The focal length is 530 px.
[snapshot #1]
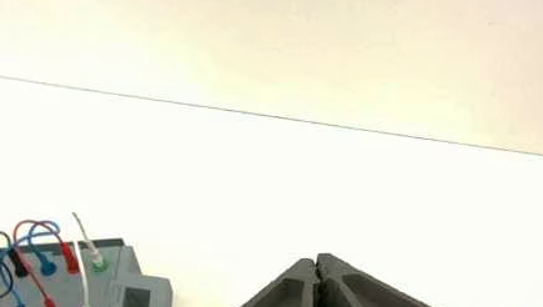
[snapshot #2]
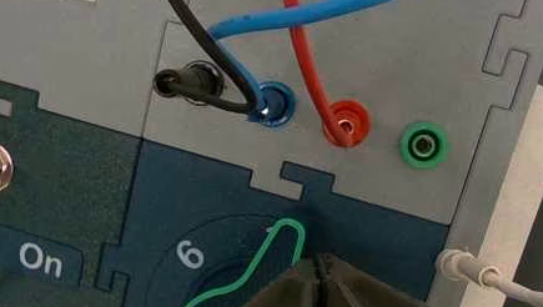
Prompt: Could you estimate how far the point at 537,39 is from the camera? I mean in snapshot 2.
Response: I'd say 0.148 m.

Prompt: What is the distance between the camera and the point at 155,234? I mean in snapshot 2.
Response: Roughly 0.172 m.

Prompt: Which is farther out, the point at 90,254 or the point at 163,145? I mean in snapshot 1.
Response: Farther: the point at 163,145

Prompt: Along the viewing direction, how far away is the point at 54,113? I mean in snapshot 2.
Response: Close to 0.174 m.

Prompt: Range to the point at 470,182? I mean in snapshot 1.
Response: The camera is 0.622 m from the point at 470,182.

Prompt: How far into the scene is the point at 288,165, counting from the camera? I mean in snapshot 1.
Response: It's roughly 0.664 m from the lens.

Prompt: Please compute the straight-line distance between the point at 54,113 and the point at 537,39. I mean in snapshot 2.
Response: 0.148 m

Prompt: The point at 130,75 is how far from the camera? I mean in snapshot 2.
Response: Close to 0.168 m.

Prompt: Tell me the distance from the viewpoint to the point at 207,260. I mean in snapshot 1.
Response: Maybe 0.555 m.

